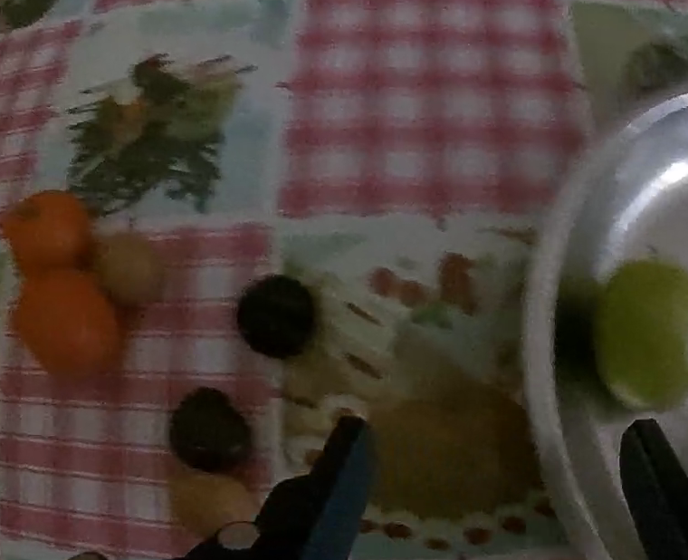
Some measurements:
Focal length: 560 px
The estimated distance from point <71, 15> to the small brown fruit at <130, 265> is 7.0 inches.
Between point <531, 559> and the small brown fruit at <130, 265>, the one closer to the camera is point <531, 559>.
Compared with point <221, 497>, point <71, 15> is farther from the lens by 4.0 inches.
As the crow flies, point <537, 506> to point <221, 497> is 4.1 inches.
Point <537, 506> has a depth from the camera of 6.6 inches.
Of the two, point <349, 71> and point <102, 249>, the one nearest the camera is point <102, 249>.
